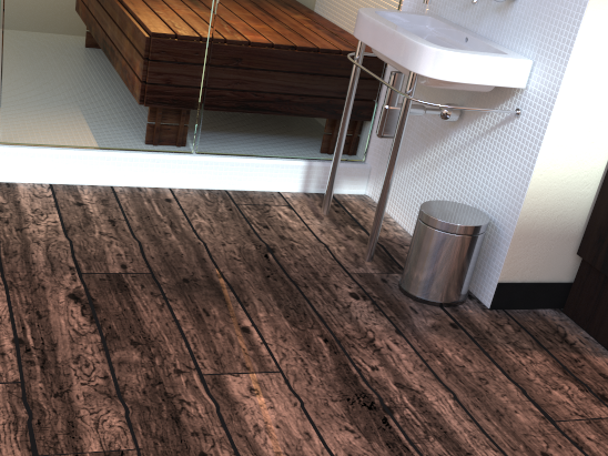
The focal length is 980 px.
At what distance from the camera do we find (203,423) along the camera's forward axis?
2225 millimetres

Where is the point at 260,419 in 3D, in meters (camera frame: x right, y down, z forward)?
(-0.10, 0.45, 2.27)

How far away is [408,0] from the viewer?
3643 mm

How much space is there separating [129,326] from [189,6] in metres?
1.30

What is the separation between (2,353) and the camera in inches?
93.4

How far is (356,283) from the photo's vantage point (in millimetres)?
3100

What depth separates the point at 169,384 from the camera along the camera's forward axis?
2358mm

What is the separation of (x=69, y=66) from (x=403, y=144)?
1.22m

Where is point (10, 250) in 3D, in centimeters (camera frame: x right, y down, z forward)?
(-87, 7, 293)

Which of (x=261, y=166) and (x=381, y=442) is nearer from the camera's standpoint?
(x=381, y=442)

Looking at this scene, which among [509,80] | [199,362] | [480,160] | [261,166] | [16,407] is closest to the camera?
[16,407]

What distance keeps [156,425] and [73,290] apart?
2.28 ft

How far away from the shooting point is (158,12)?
3.39m

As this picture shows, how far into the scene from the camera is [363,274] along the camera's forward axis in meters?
3.17

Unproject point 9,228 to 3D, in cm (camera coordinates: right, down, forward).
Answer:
(-91, 0, 308)

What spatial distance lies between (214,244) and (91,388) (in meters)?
1.00

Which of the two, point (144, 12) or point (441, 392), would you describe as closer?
point (441, 392)

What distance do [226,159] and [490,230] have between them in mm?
1088

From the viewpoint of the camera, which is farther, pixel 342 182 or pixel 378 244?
pixel 342 182

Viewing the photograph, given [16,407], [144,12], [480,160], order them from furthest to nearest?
[144,12] > [480,160] > [16,407]

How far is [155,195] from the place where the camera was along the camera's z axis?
3549mm

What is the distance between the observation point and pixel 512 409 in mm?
2502

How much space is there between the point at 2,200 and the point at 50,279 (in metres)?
0.61
